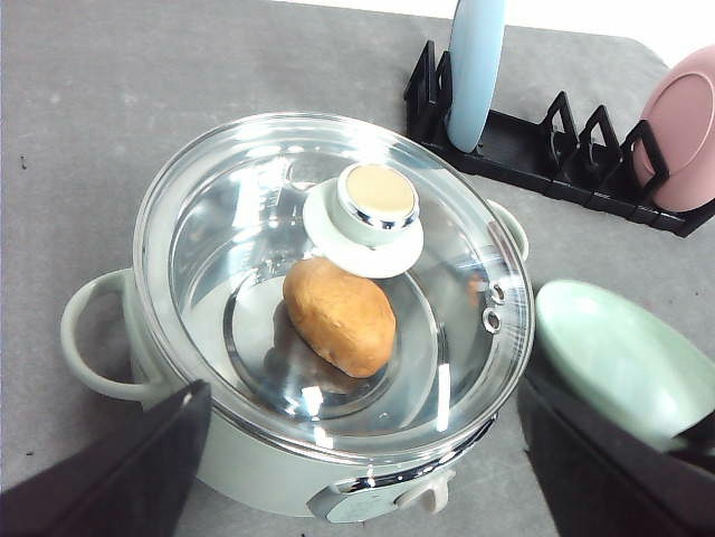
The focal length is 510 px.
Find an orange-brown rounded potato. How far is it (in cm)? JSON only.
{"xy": [341, 313], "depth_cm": 33.4}
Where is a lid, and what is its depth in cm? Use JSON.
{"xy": [221, 234], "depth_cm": 35.8}
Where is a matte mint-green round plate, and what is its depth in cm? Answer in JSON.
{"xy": [621, 358], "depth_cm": 48.2}
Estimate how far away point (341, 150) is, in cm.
37.8
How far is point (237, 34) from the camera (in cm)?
64.4
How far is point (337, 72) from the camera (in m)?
0.67
